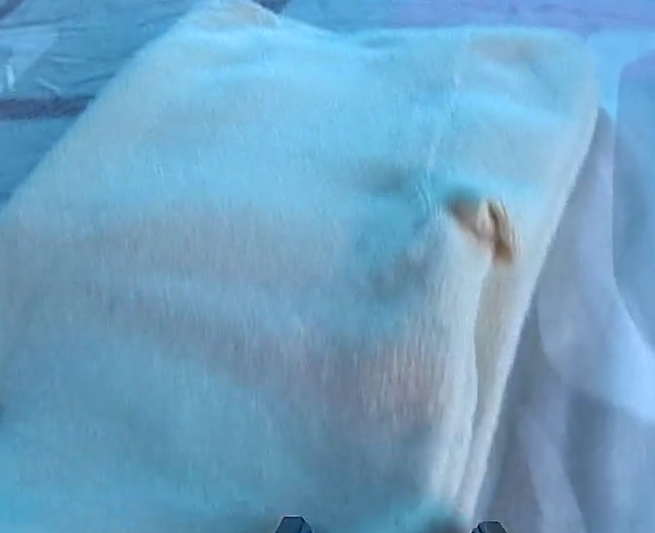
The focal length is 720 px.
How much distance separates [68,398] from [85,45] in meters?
0.305

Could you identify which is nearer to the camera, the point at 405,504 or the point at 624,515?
the point at 405,504

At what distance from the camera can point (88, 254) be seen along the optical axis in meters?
0.224

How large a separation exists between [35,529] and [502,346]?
12.5 centimetres

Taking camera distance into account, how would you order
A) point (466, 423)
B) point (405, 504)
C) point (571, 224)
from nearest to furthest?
1. point (405, 504)
2. point (466, 423)
3. point (571, 224)

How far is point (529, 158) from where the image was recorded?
230 mm

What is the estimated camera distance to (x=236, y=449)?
164 millimetres

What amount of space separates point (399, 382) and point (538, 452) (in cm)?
4.9

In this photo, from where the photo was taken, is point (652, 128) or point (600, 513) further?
point (652, 128)

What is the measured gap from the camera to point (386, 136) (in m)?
0.240

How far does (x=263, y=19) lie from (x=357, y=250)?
0.586 feet

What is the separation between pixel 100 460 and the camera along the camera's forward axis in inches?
6.52

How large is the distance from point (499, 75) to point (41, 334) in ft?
0.612

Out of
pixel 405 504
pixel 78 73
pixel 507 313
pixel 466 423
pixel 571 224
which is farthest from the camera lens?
pixel 78 73

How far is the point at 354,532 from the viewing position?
0.141 metres

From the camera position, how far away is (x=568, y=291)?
0.751 feet

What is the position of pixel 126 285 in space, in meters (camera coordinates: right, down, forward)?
(-0.059, 0.005, 0.213)

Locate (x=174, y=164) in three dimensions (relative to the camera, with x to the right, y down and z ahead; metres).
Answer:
(-0.052, -0.035, 0.246)

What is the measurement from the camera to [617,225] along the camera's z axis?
0.252 metres

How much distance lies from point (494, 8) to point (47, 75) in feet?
0.860

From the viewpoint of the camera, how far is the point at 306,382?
179 millimetres

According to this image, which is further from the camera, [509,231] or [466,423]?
[509,231]

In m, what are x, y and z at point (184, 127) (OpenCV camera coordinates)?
(-0.052, -0.051, 0.262)
